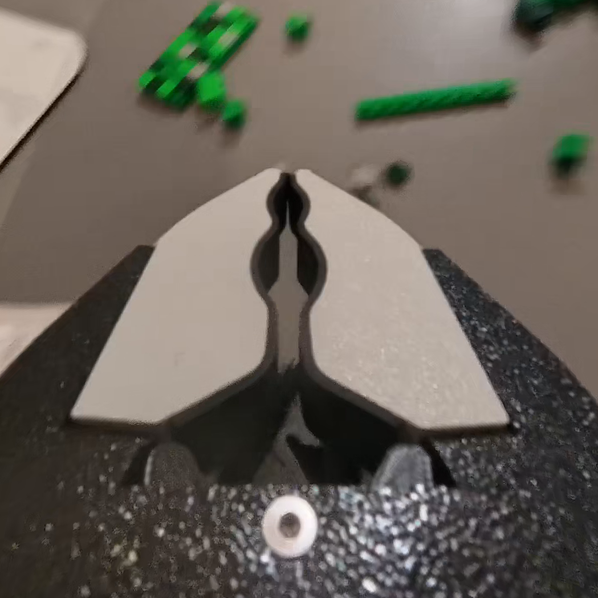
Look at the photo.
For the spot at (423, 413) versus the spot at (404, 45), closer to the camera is the spot at (423, 413).
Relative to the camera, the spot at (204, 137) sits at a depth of 20.8 cm.
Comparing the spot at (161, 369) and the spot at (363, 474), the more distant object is the spot at (363, 474).
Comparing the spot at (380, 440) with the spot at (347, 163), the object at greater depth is the spot at (347, 163).
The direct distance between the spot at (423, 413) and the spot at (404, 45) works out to 19.0 cm.
